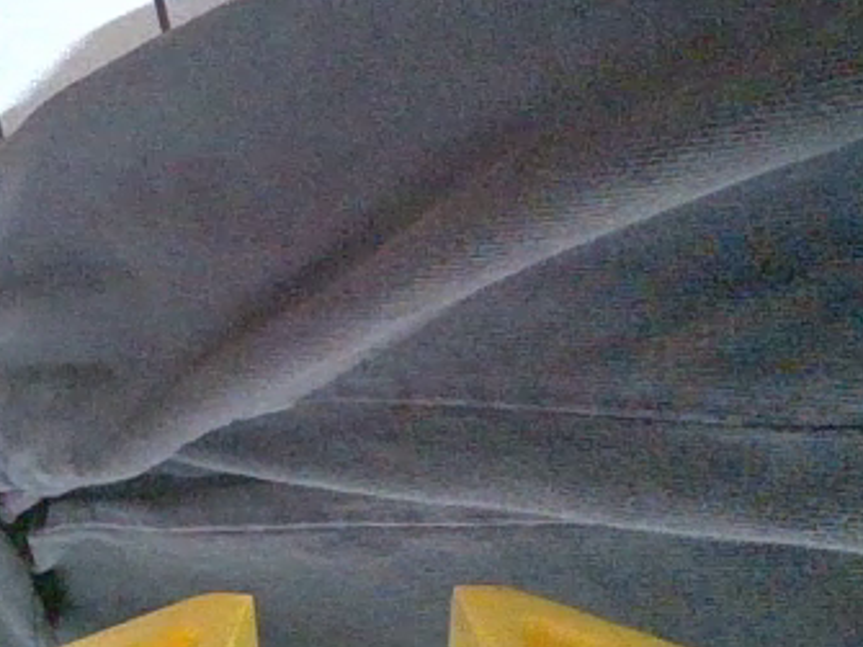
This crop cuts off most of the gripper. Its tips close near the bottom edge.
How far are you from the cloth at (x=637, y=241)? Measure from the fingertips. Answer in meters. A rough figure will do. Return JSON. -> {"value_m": 0.09}
